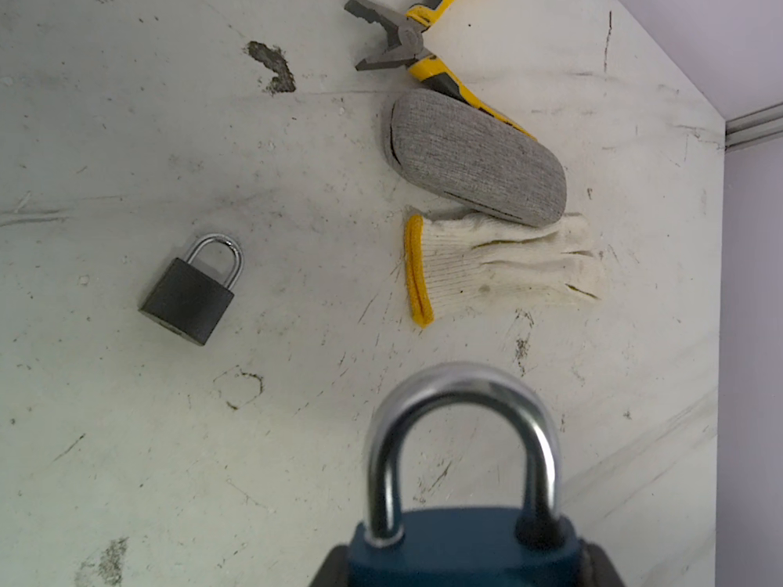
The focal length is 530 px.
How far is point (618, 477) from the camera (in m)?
0.487
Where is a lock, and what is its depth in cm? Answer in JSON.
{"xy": [463, 577], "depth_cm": 8.0}
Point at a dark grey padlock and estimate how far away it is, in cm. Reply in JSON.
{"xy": [187, 300], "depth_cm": 25.2}
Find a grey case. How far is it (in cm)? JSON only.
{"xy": [459, 151], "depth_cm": 34.5}
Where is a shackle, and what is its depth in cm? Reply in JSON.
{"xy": [459, 382], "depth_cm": 8.2}
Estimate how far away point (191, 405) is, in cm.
25.9
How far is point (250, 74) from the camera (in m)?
0.296
